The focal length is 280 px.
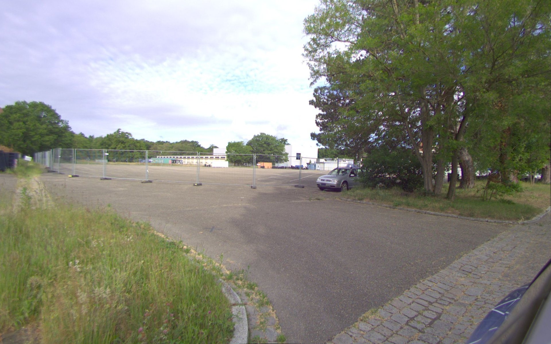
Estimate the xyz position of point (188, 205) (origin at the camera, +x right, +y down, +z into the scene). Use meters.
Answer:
(-2.81, 1.18, 9.56)

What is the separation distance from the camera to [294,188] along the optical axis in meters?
17.7

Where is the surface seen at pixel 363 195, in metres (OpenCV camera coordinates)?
(4.13, 1.15, 12.80)

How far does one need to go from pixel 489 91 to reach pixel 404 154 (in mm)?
6832

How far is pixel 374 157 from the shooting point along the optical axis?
44.7 ft

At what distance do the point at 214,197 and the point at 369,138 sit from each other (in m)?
14.6

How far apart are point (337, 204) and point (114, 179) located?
16371mm

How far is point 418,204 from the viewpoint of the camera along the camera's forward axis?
10618mm

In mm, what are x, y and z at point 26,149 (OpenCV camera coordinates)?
(-54309, -4025, 63020)

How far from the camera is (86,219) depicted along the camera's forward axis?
5.17 metres

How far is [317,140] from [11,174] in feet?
74.6

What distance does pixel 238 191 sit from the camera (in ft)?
48.7

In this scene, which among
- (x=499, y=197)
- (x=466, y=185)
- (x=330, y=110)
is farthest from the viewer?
(x=330, y=110)

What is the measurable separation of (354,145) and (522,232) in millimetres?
13650

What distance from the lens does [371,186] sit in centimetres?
1472

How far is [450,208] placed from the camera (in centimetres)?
1002

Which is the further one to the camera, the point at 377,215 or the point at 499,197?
the point at 499,197

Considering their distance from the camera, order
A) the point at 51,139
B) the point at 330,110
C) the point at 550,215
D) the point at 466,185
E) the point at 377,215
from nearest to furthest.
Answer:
1. the point at 377,215
2. the point at 550,215
3. the point at 466,185
4. the point at 330,110
5. the point at 51,139

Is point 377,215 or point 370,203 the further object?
point 370,203

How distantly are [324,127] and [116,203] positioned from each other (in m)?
15.5

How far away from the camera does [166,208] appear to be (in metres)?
8.81

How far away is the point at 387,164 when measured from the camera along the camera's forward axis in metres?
13.3

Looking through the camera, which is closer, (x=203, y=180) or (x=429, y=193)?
(x=429, y=193)
